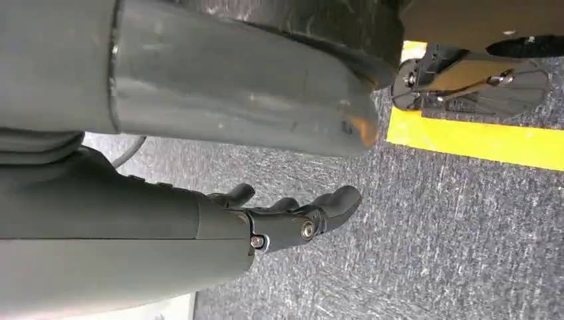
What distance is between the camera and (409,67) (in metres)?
0.606

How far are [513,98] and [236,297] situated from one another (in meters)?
0.968

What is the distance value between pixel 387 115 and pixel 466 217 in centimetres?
27.0

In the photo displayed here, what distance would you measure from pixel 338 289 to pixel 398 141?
1.362 feet

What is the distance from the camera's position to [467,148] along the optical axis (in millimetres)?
566

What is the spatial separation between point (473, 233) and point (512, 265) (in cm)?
7.9

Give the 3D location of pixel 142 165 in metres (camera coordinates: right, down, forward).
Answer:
(-0.743, 0.016, 1.524)

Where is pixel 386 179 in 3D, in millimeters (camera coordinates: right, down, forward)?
(244, 40, 674)

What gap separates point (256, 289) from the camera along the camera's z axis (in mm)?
952

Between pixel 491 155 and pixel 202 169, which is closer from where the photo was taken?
pixel 491 155

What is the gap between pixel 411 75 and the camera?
562mm

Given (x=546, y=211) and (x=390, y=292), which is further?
(x=390, y=292)

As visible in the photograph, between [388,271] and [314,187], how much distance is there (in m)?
0.279

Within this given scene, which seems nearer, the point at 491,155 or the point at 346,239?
the point at 491,155

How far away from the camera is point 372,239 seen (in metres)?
0.696

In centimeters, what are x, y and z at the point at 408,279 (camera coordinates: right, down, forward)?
(28.2, 26.2, 64.2)

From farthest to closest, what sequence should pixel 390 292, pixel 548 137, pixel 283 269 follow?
pixel 283 269 → pixel 390 292 → pixel 548 137

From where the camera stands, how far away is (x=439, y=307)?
23.66 inches

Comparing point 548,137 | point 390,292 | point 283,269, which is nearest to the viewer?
point 548,137

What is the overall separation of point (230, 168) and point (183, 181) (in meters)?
0.323

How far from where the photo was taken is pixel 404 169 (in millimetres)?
646

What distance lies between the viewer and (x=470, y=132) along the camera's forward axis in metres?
0.562

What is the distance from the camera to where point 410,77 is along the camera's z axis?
56.5cm
